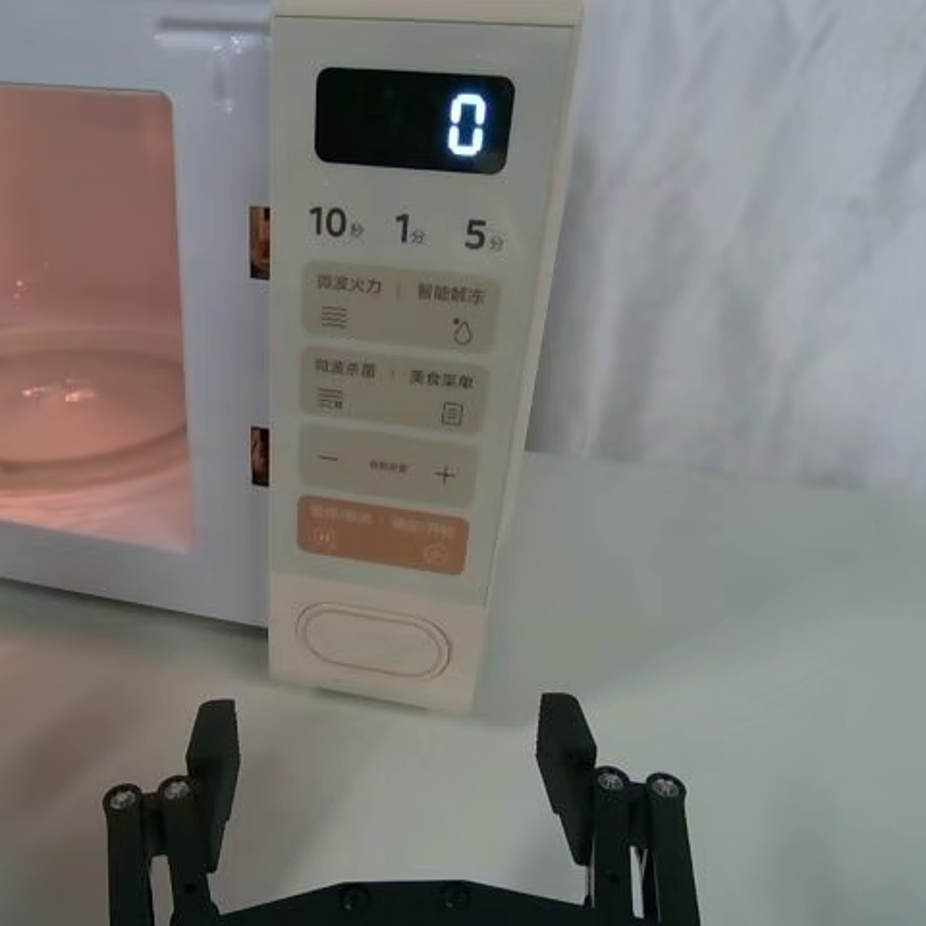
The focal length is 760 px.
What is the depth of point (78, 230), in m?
0.556
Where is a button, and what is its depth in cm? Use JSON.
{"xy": [375, 643], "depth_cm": 28.1}
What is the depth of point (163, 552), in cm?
31.8
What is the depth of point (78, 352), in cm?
51.4
